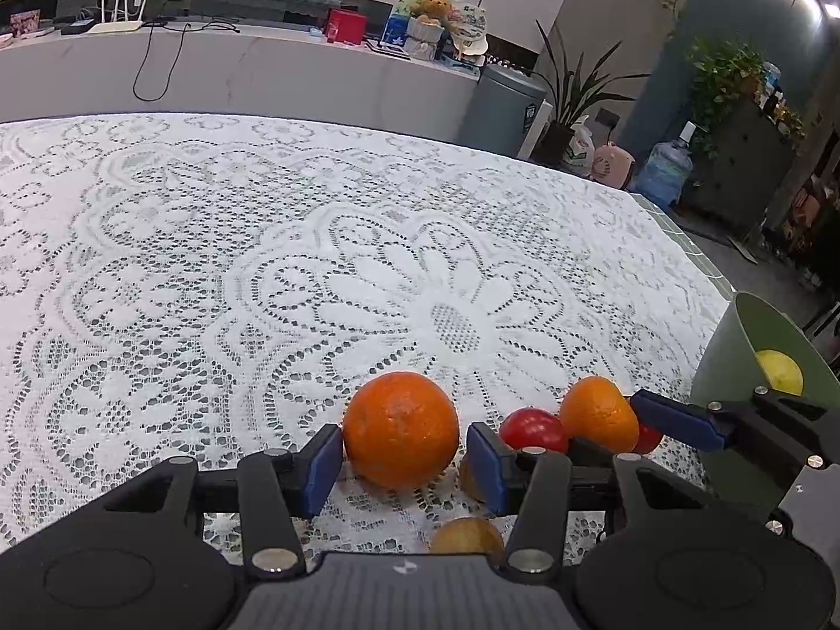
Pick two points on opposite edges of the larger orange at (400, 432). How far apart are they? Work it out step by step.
Real span ≈ 4.2 cm
Opposite edges: (391, 372), (410, 489)
Span in the image = √((410 - 391)² + (489 - 372)²) = 119 px
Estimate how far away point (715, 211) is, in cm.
241.6
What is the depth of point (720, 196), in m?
2.32
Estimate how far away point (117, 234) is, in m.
0.22
